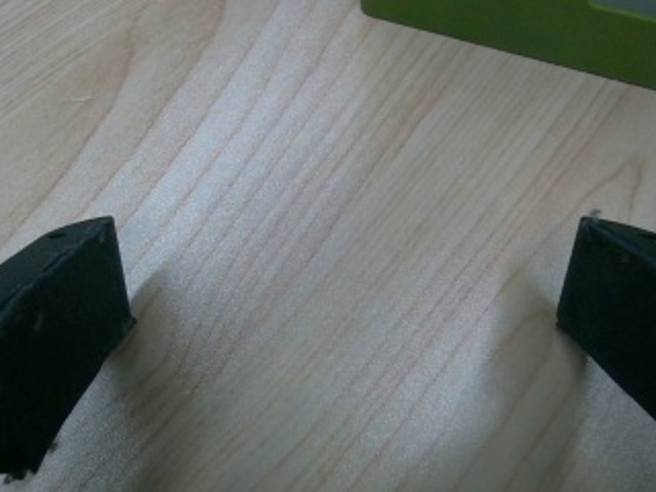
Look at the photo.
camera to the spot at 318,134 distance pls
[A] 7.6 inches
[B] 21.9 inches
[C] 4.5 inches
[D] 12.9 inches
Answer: [C]
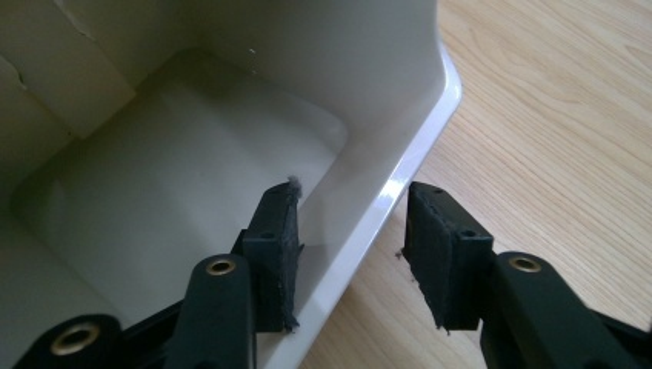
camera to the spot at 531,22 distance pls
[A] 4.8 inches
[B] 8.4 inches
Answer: [B]
